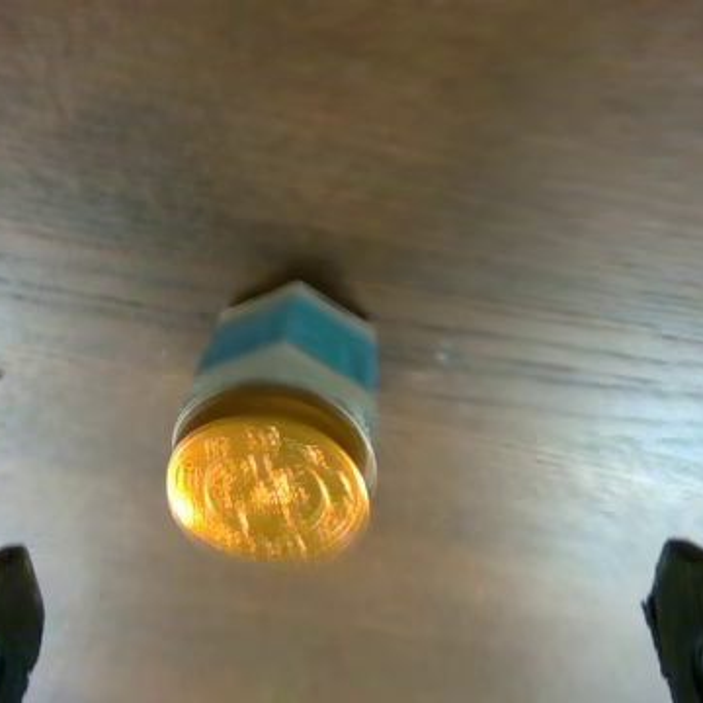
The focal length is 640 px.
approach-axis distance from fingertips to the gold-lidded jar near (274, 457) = 2cm
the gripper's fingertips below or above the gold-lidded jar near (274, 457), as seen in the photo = Below
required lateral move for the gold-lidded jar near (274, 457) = Left
